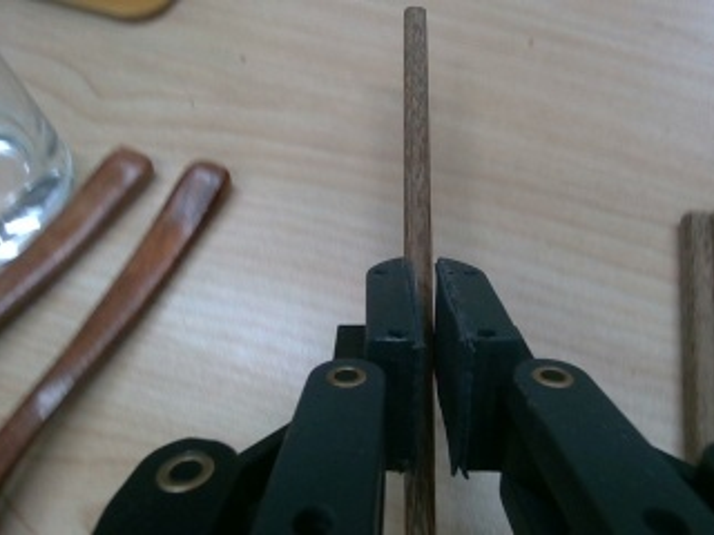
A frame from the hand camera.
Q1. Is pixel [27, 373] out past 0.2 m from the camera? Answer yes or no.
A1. No.

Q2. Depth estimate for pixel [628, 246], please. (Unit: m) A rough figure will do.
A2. 0.14

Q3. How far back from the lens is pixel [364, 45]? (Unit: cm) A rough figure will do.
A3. 19

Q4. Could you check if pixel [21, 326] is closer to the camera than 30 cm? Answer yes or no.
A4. Yes.

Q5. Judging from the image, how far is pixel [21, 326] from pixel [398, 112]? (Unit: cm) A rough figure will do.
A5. 13

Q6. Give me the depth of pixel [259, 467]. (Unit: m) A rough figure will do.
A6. 0.06

